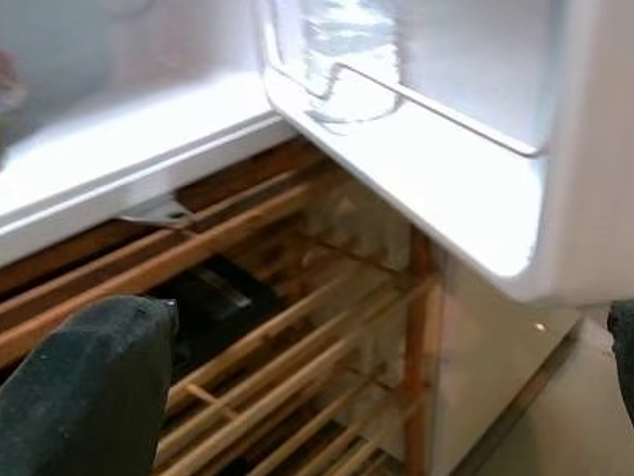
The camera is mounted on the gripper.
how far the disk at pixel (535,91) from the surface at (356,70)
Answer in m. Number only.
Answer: No disk visible.
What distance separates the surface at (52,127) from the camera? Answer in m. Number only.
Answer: 0.516
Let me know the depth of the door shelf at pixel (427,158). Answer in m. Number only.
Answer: 0.361
